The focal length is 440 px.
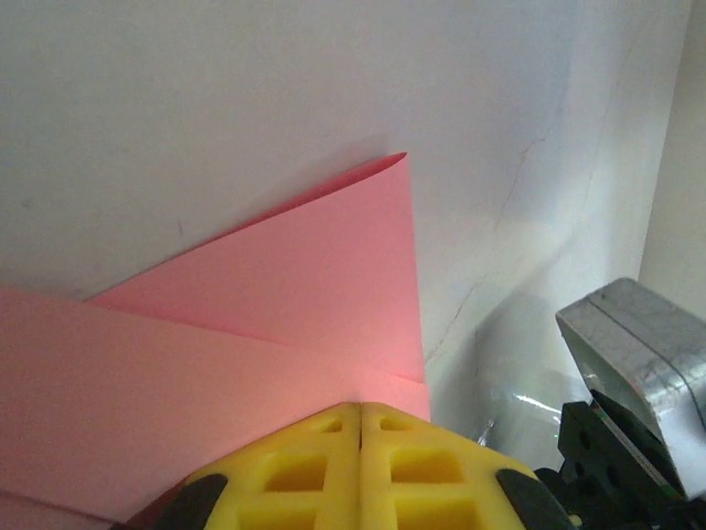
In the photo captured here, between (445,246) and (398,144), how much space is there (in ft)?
0.12

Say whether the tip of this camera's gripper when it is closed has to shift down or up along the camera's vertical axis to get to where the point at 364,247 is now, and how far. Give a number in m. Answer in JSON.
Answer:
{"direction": "up", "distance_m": 0.038}

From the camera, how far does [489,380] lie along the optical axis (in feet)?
0.54

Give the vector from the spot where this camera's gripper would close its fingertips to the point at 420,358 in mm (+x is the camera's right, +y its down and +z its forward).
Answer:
(16, -10, 19)

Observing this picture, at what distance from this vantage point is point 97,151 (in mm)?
48

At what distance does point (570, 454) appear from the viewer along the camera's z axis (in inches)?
6.41

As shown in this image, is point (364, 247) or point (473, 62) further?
point (473, 62)

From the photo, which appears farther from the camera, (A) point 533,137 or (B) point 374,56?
(A) point 533,137

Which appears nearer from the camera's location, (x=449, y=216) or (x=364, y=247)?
(x=364, y=247)

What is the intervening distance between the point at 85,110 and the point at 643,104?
376 millimetres

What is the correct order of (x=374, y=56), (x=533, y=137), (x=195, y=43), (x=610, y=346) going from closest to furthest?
1. (x=195, y=43)
2. (x=374, y=56)
3. (x=610, y=346)
4. (x=533, y=137)

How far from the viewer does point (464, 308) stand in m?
0.13

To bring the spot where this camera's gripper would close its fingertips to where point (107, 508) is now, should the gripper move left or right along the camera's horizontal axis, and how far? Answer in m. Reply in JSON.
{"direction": "left", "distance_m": 0.034}

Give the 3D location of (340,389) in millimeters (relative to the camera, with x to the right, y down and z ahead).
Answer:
(-3, 26, 89)

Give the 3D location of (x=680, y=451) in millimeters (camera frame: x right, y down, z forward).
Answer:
(77, 44, 101)

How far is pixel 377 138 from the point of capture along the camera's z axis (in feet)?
0.28

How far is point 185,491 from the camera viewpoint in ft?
0.20

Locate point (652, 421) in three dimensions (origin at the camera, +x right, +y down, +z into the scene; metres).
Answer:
(0.069, 0.036, 0.099)

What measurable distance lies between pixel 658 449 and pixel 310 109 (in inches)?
4.69

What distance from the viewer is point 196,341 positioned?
6.2 cm

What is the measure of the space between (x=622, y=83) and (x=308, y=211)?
254 mm

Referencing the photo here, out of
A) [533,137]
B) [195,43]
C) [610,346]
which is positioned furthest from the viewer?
[533,137]

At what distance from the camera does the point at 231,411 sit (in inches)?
2.73

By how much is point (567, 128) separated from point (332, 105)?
14.5 cm

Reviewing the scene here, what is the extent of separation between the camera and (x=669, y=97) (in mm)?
415

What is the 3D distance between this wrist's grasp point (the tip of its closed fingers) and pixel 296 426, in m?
0.02

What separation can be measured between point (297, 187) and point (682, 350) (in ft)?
0.30
